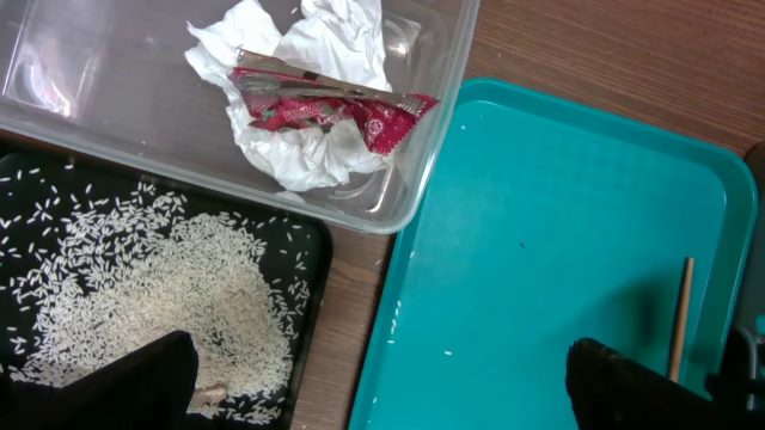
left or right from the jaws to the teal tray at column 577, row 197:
right
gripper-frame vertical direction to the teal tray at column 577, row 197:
down
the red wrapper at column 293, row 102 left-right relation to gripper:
left
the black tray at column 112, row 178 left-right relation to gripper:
left
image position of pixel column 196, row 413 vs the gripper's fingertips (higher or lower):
lower
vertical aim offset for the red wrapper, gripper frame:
0.027 m up
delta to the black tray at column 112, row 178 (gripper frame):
0.207 m left, then 0.031 m down, then 0.206 m forward
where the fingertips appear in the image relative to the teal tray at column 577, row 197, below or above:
below
